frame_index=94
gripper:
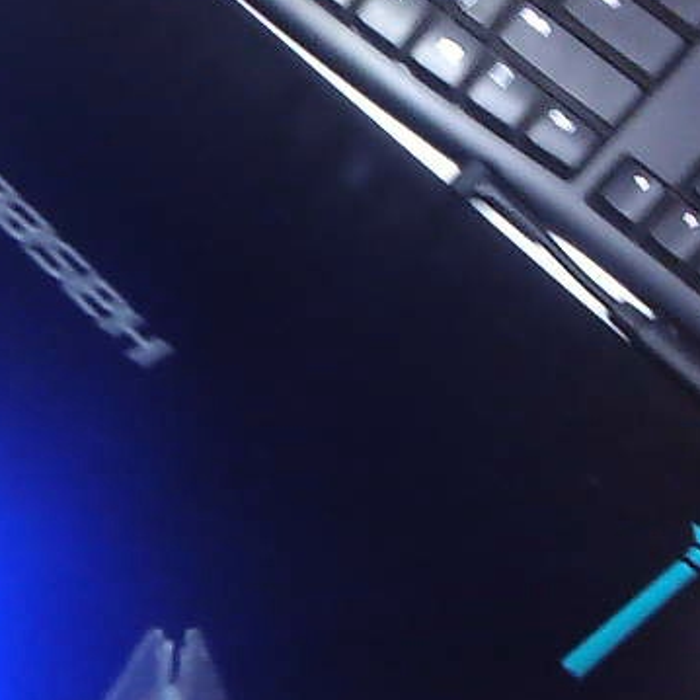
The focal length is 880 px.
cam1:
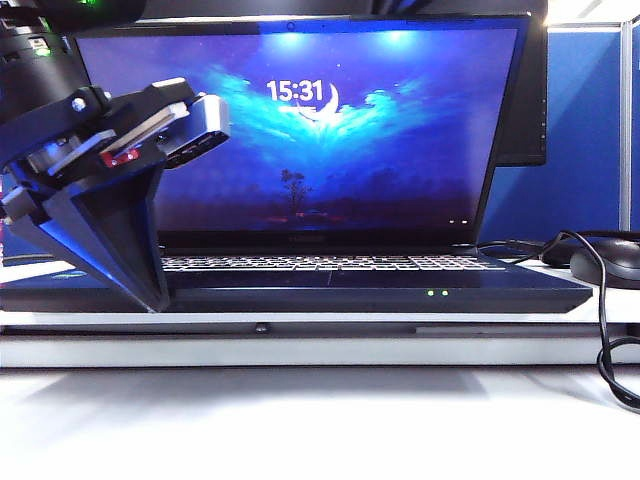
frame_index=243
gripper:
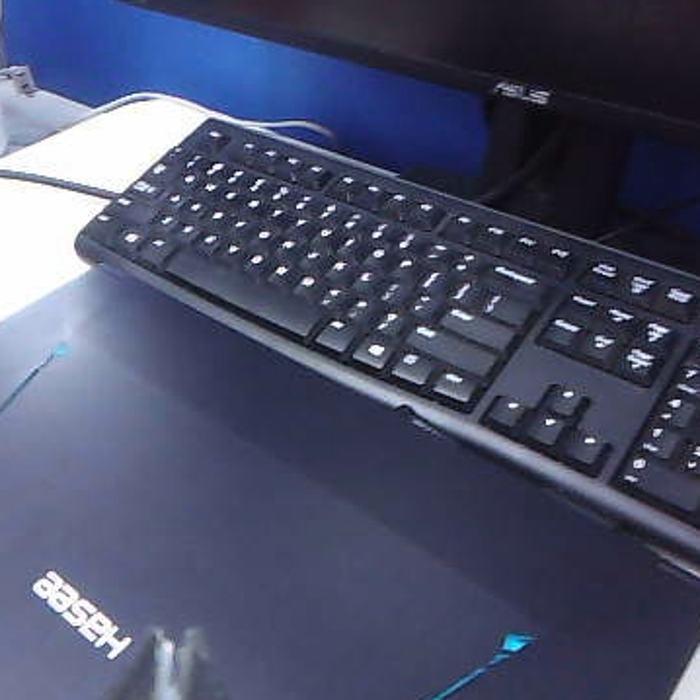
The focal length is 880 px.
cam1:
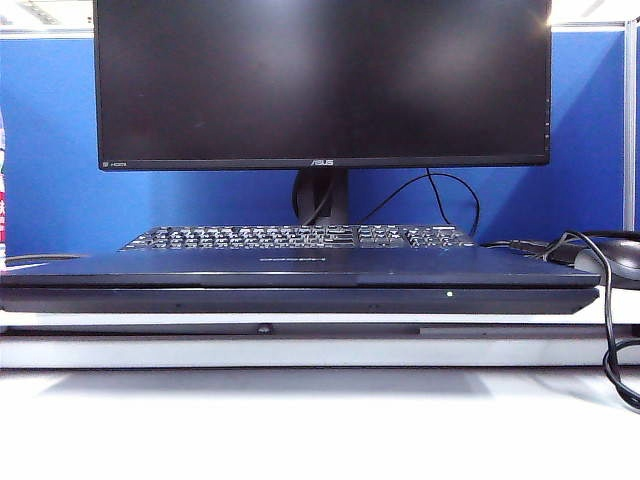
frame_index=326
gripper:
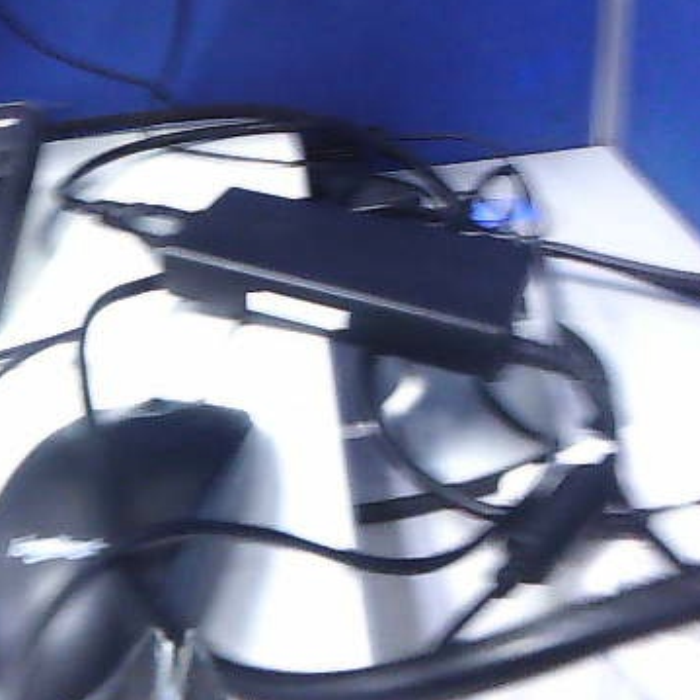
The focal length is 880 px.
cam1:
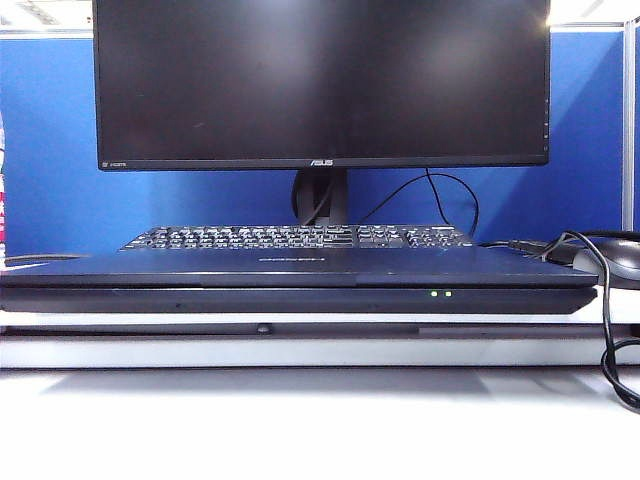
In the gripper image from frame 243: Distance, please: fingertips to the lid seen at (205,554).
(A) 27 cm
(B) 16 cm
(A) 27 cm
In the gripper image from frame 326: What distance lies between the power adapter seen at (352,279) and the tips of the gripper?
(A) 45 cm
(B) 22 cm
(B) 22 cm
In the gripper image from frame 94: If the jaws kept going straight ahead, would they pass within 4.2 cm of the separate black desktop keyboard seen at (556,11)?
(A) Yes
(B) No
(B) No
